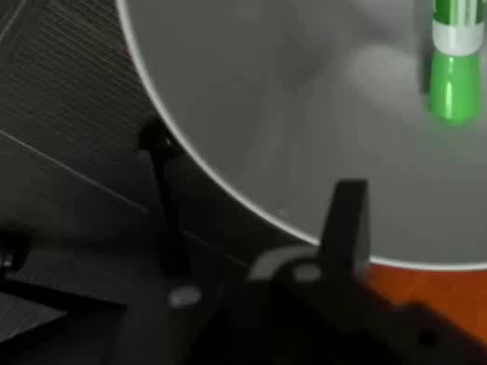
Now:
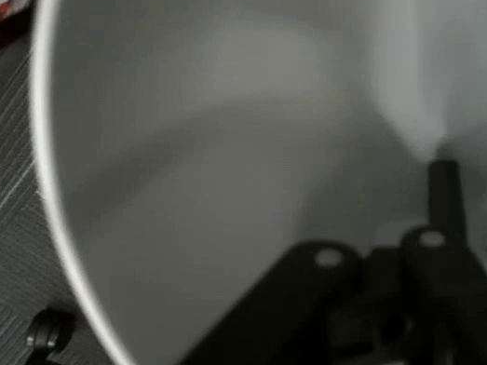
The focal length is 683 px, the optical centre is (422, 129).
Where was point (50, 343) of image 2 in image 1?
[7, 262]
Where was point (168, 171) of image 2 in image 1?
[188, 2]
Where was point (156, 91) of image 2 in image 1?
out of view
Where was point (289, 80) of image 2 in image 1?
out of view
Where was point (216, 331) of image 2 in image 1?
on the gripper
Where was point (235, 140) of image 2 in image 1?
out of view
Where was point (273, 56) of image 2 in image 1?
out of view
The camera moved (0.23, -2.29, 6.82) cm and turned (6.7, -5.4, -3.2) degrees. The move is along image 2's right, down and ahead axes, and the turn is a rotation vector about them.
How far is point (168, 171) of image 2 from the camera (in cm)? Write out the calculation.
In image 1: (188, 2)
Lens distortion: small
Without the rotation = (188, 2) rotated by (-6.7, 5.4, 3.2) degrees = (266, 75)
Shift in x = 266 − 168 = 98 px
Pixels from centre = 266 − 422 = -156 px
Depth = (focal length × move right − pixels from centre × move ahead) ÷ shift = (683 × 0.23 − (-156) × 6.82) ÷ 98 = (157.09 − (-1063.92)) ÷ 98 = 1221.01 ÷ 98 = 12.5 cm
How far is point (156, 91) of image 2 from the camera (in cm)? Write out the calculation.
In image 1: out of view, so can't triangulate
Depth by eye ≈ 11.7 cm
